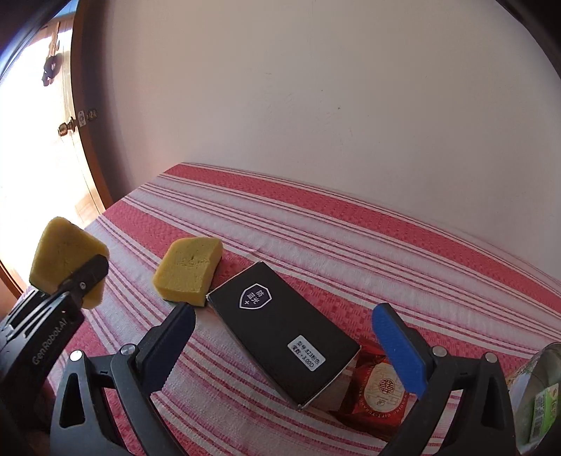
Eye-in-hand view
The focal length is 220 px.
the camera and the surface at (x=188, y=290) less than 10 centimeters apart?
no
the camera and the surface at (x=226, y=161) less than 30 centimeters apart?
no
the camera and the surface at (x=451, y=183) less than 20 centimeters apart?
no
